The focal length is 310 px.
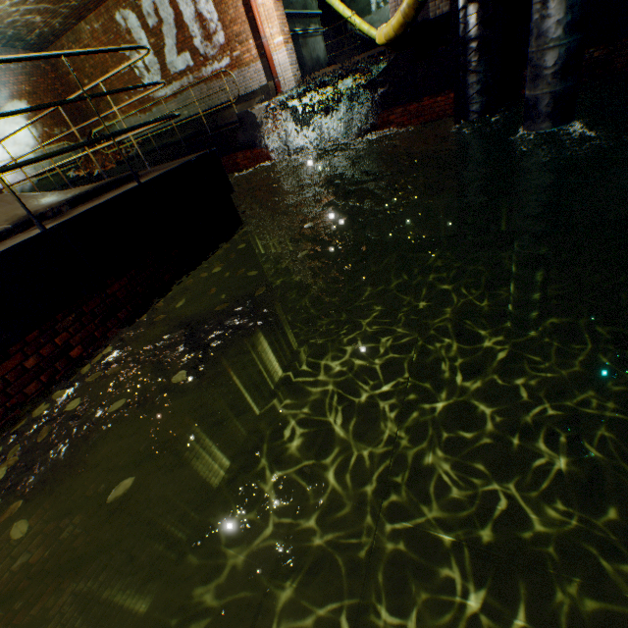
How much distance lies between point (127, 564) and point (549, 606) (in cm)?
506

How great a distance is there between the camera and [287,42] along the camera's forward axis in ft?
32.0

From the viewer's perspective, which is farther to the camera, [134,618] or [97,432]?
[134,618]

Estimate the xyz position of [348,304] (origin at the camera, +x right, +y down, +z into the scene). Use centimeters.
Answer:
(104, -28, 936)

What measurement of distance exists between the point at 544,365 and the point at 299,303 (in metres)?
6.55

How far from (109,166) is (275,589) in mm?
15880

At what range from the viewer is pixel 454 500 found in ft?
15.8

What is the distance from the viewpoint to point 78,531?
132 inches

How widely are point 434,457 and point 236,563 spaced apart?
3.51 meters

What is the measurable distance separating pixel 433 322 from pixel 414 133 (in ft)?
15.5

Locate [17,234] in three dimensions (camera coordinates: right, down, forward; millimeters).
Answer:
(-3285, -885, 3475)

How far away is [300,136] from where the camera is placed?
29.9ft

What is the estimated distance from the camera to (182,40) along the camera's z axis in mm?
10547

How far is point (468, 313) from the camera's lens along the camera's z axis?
7.78 m

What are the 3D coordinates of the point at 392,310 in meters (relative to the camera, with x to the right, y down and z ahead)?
(2.15, -0.09, 8.55)

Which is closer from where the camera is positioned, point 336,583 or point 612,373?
point 336,583

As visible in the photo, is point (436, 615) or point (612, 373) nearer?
point (436, 615)

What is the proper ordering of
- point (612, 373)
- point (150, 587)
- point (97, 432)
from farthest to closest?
point (612, 373)
point (150, 587)
point (97, 432)

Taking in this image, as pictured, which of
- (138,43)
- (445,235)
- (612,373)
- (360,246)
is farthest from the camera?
(138,43)

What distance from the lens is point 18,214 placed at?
12.7ft

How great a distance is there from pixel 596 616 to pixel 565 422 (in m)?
2.65

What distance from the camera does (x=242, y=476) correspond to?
5363 mm

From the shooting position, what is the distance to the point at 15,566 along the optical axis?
2.90 m
